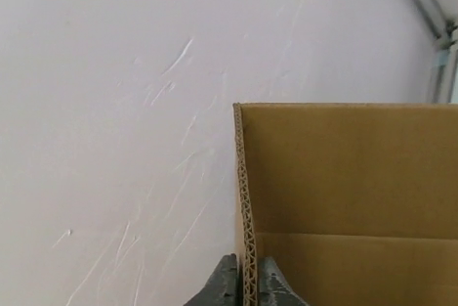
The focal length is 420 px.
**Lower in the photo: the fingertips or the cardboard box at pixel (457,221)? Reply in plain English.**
The fingertips are lower in the photo.

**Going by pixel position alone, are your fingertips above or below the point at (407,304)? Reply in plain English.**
The fingertips appear above the point at (407,304) in the picture.

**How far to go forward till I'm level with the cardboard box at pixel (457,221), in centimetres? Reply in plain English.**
Only counting the approach direction, the cardboard box at pixel (457,221) is forward of the fingertip plane by 6.1 centimetres.

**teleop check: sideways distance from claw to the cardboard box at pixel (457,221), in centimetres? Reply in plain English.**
I need to move sideways to line up with the cardboard box at pixel (457,221), and the move is 11.1 centimetres to the right.

